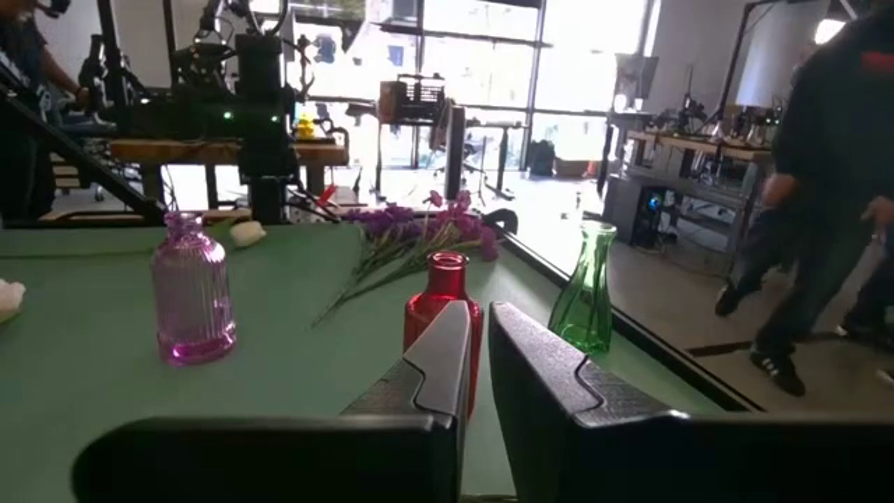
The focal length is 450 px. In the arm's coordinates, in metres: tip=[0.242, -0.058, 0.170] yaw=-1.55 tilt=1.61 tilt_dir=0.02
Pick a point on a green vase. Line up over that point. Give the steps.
Green vase: pixel (581, 312)
Spot straight below the gripper: below the image
Gap right in the image: about 0.141 m
Gap up in the image: about 0.314 m
Image right, in the arm's axes = (cos(yaw), sin(yaw)) = (cos(-1.55), sin(-1.55)) = (0.021, -1.000)
Image up, in the arm's axes = (-sin(yaw), cos(yaw)) = (1.000, 0.021)
Move = gap right * image right + gap up * image up = 0.141 * (0.021, -1.000) + 0.314 * (1.000, 0.021) = (0.317, -0.134) m
Goal = tip + move = (0.242, -0.058) + (0.317, -0.134) = (0.559, -0.192) m
Distance to move = sqrt(0.317^2 + (-0.134)^2) = 0.344 m
Already lined up (within 0.02 m)? 0.344 >= 0.02, so no
